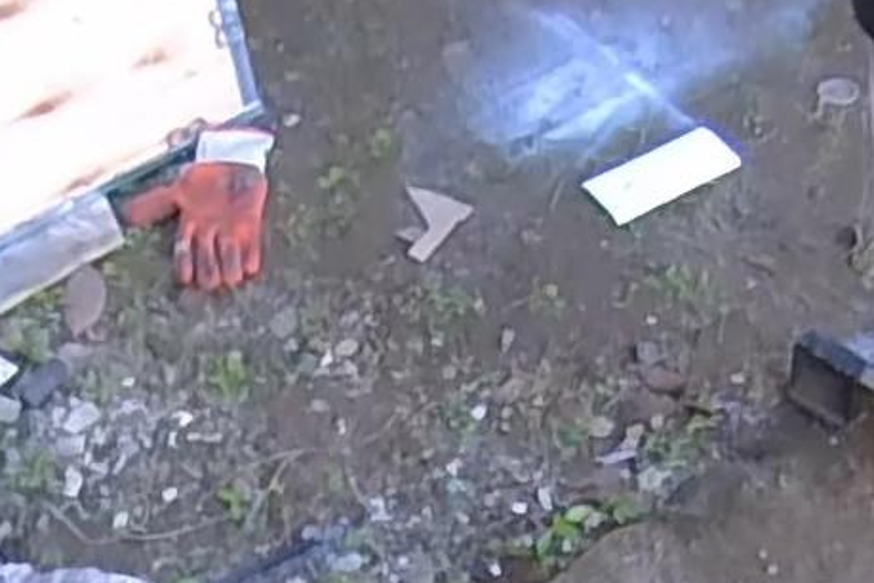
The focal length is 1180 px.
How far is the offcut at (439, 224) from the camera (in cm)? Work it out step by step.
Edges: (441, 192), (415, 260)
Actual span: about 8.0 cm
Apparent span = sqrt((441 - 415)^2 + (260 - 192)^2) = 73 px
Depth = focal length * actual span / apparent span = 1180 * 8.0 / 73 = 129.3 cm
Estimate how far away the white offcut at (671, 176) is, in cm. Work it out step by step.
Edges: (599, 207), (727, 143)
Actual span: about 15.7 cm
Apparent span = sqrt((727 - 599)^2 + (207 - 143)^2) = 143 px
Depth = focal length * actual span / apparent span = 1180 * 15.7 / 143 = 129.6 cm
